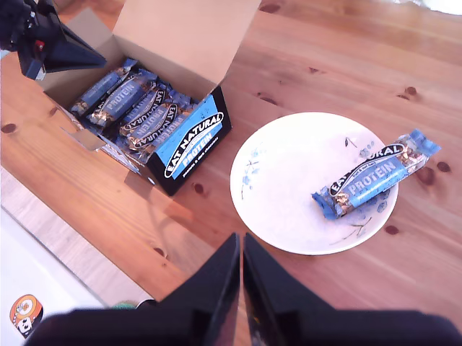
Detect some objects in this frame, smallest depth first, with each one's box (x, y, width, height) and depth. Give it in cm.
blue protein bar: [312, 129, 129, 91]; 35.6 cm
white plate: [230, 112, 168, 142]; 43.0 cm
cardboard snack box: [40, 0, 220, 195]; 44.3 cm
blue protein bar: [87, 69, 70, 59]; 50.8 cm
blue protein bar: [70, 58, 67, 59]; 51.1 cm

